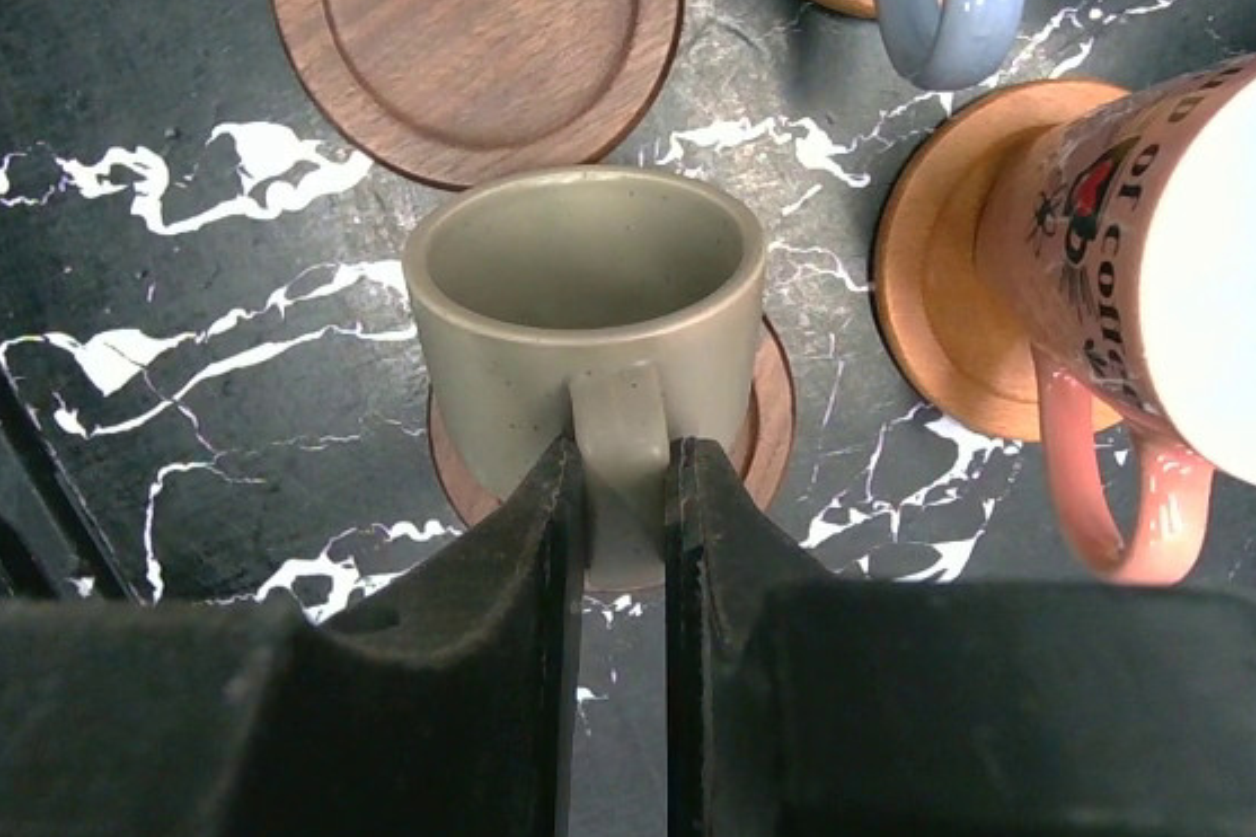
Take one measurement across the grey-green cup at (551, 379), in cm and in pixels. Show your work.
Real span ≈ 5.6 cm
Edges: (431, 379), (749, 379)
Span in the image = 749 − 431 = 318 px
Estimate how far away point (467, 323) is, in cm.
14.0
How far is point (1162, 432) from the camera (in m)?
0.145
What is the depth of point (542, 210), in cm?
18.5
